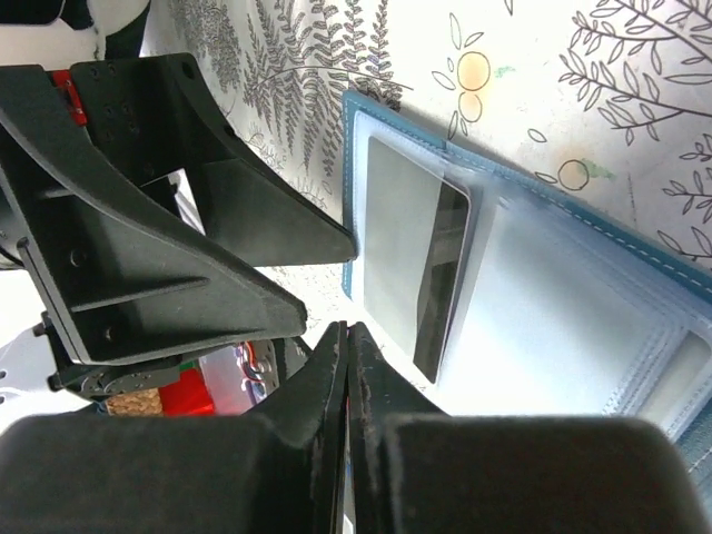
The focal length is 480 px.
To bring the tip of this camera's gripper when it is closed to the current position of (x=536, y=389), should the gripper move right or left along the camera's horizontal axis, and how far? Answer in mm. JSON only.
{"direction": "right", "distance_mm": 55}

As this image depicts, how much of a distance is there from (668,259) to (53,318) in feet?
0.607

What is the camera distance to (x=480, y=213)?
0.140m

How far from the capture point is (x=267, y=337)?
0.544 feet

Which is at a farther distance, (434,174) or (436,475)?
(434,174)

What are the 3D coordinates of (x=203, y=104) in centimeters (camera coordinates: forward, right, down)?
(21.5, -6.9, -7.3)

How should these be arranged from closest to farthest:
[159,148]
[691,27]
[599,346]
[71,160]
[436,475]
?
[436,475] < [691,27] < [599,346] < [71,160] < [159,148]

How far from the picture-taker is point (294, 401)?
3.34 inches

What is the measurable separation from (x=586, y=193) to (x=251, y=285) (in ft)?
0.336

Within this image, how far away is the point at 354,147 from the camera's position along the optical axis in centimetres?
19.2

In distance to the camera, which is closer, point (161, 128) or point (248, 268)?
point (248, 268)

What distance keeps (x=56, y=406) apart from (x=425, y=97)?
0.361 meters

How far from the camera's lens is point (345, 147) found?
20.4cm

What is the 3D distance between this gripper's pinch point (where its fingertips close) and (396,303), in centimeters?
5.4

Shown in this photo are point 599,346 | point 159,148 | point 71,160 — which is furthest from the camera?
point 159,148

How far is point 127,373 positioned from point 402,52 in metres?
0.318

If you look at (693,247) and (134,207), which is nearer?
(693,247)

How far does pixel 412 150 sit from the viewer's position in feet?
0.523

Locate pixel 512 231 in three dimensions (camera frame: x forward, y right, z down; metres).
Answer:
(0.131, 0.042, -0.010)

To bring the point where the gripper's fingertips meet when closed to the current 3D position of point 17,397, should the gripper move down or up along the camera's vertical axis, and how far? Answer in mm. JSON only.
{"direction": "down", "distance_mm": 75}

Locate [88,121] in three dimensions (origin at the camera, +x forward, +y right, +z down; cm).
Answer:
(18.1, -10.2, -5.5)

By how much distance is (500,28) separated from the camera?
12.7 centimetres

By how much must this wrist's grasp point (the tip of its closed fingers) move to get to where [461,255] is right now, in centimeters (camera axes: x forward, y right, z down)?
(0.4, 3.5, -2.4)

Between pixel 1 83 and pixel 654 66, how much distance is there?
0.169 m

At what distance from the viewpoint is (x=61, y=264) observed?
15.8 centimetres

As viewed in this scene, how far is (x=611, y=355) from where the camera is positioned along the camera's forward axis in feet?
0.374

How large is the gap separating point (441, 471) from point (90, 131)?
195 millimetres
